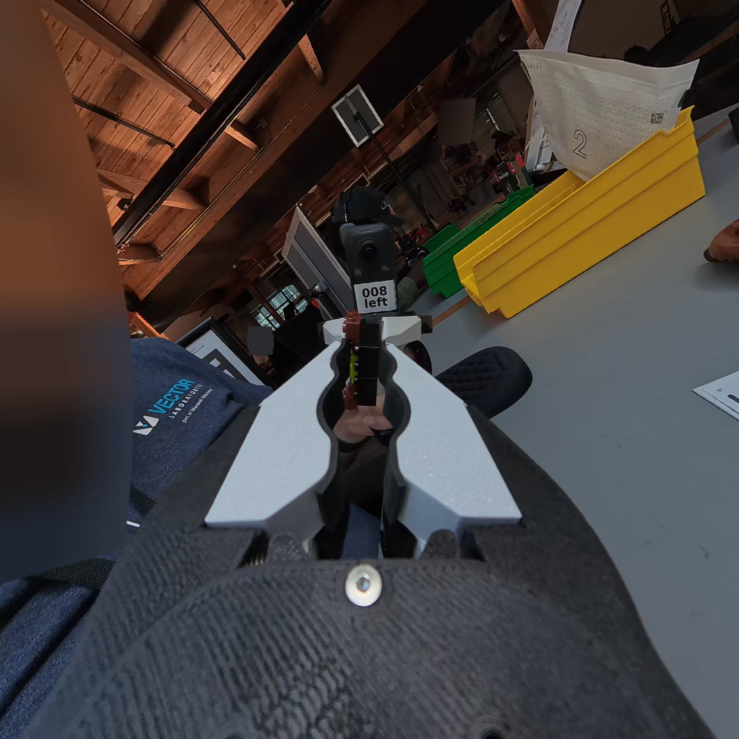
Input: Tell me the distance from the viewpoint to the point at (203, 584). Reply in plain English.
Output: Close to 0.05 meters.
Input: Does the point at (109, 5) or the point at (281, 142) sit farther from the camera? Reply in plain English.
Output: The farther one is the point at (281, 142).
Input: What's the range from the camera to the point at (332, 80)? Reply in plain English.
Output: The depth is 4.19 meters.
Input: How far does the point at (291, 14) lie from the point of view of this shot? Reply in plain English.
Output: Estimated at 2.84 meters.
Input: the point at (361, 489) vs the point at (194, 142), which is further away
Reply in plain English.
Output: The farther one is the point at (194, 142).
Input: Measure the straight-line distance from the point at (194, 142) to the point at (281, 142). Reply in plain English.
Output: I'd say 1.63 meters.
